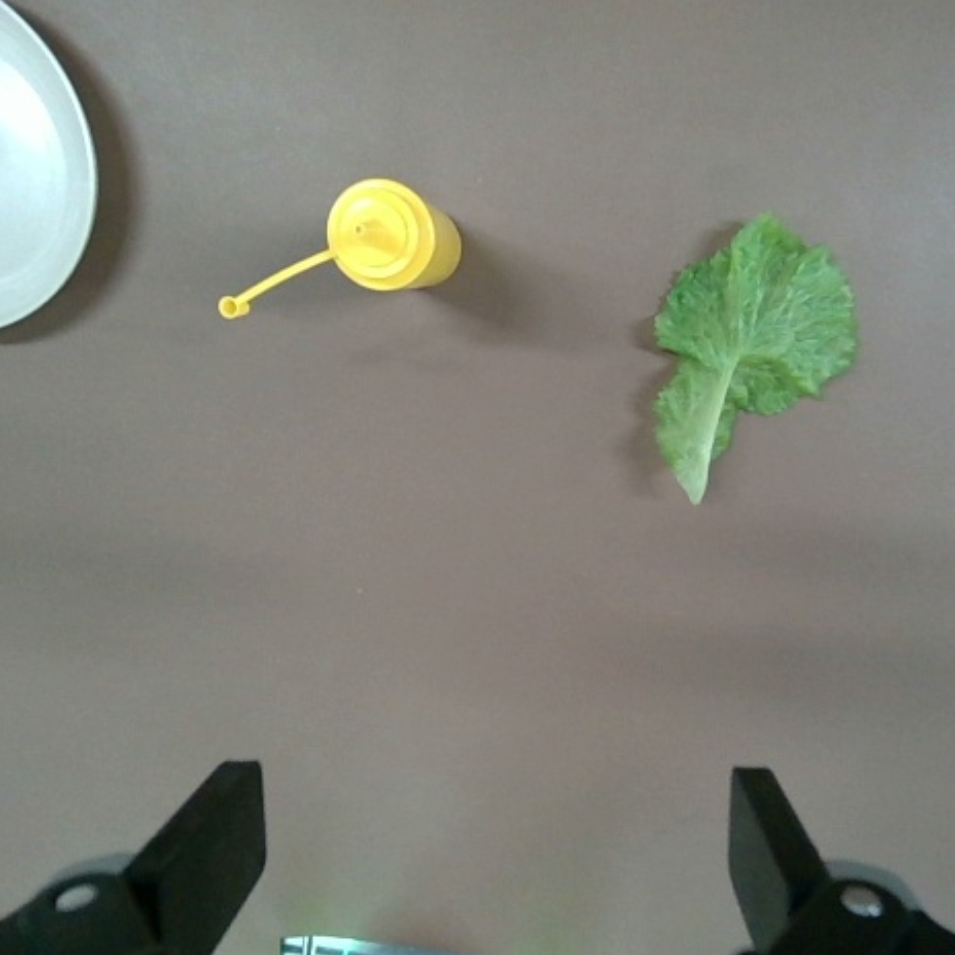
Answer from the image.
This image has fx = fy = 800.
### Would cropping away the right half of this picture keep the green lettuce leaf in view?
no

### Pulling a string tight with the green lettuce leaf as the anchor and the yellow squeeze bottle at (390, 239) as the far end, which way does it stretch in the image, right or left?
left

